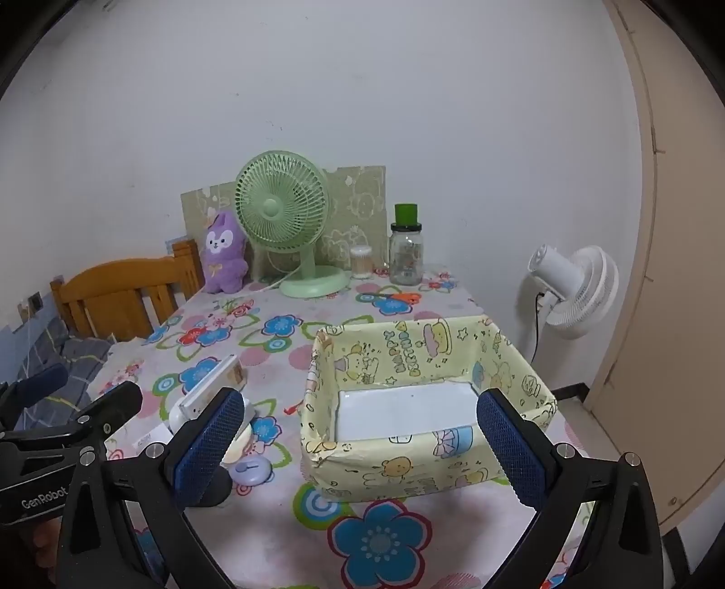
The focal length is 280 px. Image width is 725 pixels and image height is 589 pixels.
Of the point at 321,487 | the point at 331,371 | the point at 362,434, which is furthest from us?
the point at 331,371

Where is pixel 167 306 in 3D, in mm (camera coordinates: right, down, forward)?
(-640, -15, 768)

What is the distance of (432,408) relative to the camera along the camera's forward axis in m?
0.296

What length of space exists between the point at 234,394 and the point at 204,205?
77.7 cm

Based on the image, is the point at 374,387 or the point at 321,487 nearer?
the point at 321,487

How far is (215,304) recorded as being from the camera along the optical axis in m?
0.613

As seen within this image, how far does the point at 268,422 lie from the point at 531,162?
0.907 metres

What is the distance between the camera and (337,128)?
1.982 feet

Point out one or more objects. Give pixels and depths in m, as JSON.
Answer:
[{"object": "pale yellow cartoon-printed box", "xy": [408, 467], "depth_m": 0.165}]

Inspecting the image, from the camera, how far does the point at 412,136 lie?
61.5 centimetres

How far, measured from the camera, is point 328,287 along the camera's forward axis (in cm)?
63.0

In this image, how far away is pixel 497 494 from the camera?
0.194 m

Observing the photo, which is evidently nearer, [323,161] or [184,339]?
[184,339]

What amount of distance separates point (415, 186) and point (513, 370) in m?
0.588

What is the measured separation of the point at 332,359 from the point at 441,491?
0.589ft

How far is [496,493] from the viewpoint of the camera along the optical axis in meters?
0.195

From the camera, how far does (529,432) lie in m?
0.071

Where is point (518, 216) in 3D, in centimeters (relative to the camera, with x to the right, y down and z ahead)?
(47.3, -28.2, 70.5)
